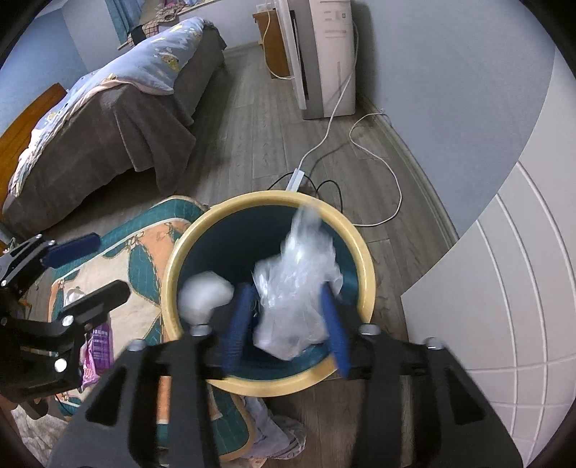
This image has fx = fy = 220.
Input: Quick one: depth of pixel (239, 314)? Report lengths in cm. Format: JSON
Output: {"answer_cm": 9.1}
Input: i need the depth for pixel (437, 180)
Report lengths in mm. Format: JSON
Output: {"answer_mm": 454}
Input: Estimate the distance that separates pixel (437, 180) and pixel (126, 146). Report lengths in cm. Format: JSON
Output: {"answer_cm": 92.6}
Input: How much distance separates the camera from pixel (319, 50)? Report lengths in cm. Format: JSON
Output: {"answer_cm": 57.4}
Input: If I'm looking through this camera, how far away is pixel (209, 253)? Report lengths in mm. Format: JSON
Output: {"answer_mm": 315}
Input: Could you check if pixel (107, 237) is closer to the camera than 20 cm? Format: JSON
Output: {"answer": false}
